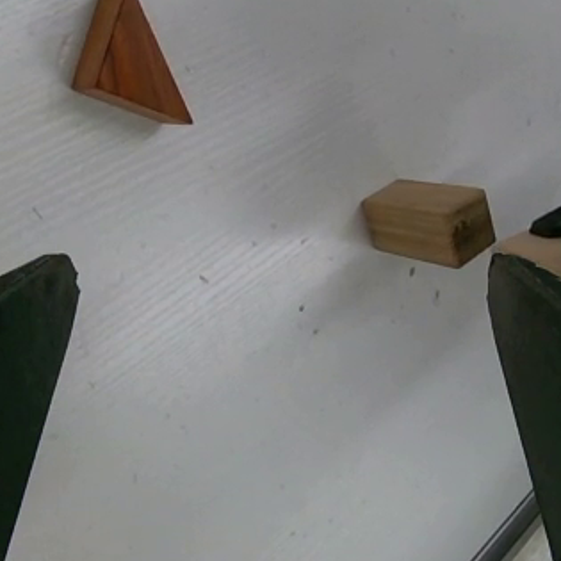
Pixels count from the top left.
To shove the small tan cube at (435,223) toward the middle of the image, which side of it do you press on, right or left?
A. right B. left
A
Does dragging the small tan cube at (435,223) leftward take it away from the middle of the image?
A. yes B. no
B
